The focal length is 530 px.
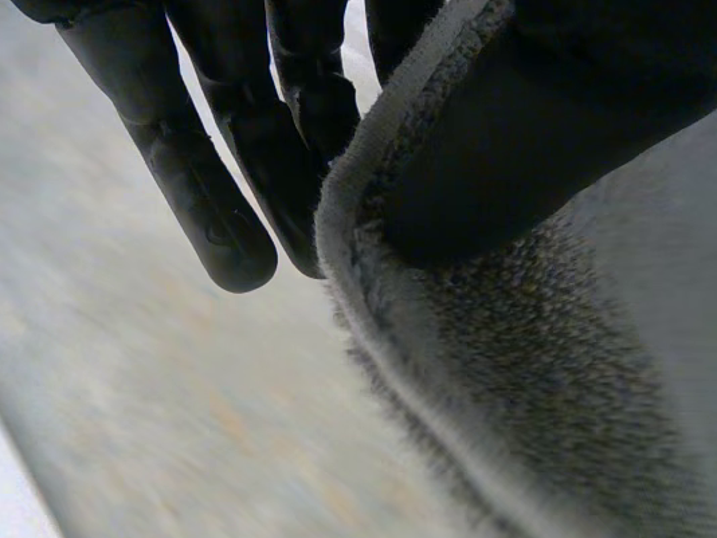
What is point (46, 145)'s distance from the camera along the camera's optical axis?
792 millimetres

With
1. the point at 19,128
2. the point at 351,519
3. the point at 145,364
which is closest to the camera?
the point at 351,519

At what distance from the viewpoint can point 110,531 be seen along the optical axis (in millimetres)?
604

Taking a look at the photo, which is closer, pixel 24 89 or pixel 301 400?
pixel 301 400

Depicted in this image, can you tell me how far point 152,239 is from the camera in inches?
28.36

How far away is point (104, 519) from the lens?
0.610 meters

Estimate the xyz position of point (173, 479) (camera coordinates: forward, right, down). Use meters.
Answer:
(0.612, -0.214, 0.245)

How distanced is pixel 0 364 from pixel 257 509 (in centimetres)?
39.6

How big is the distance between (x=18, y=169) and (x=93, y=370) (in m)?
0.336

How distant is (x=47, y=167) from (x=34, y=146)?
4.5 centimetres

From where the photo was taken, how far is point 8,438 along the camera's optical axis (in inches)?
25.98

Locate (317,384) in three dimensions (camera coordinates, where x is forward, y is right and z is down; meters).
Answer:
(0.622, -0.048, 0.137)

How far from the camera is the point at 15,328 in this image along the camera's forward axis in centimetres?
71.0

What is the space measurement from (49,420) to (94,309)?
14.6cm

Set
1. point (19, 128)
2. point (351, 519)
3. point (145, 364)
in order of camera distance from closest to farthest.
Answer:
point (351, 519) → point (145, 364) → point (19, 128)

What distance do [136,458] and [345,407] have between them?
0.846ft

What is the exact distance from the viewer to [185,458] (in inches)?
24.34

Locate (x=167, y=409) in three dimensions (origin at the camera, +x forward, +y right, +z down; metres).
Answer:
(0.642, -0.231, 0.171)

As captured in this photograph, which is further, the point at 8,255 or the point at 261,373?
the point at 8,255

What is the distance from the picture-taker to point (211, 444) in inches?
24.35

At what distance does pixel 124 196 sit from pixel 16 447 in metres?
0.346

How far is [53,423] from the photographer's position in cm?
65.9

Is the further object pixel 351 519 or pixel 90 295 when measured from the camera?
pixel 90 295
